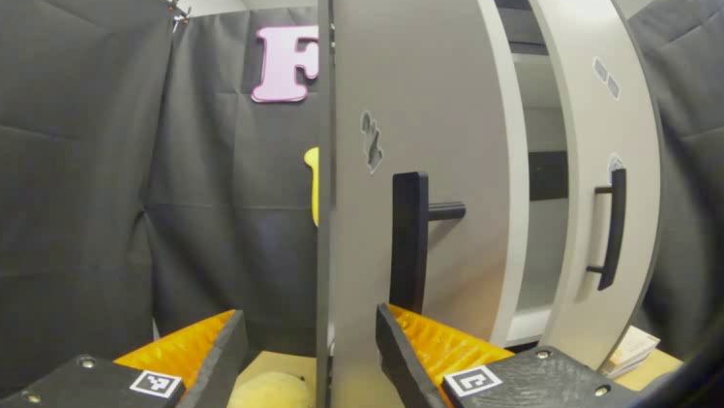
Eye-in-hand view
depth order the spot at pixel (x=145, y=227) vs the spot at pixel (x=112, y=147) - farther - the spot at pixel (x=145, y=227)
depth of the spot at pixel (x=532, y=102) - 23 inches
foreground pick, the spot at pixel (x=108, y=340) vs the spot at pixel (x=327, y=9) - the spot at pixel (x=327, y=9)
depth of the spot at pixel (x=281, y=222) - 35 inches
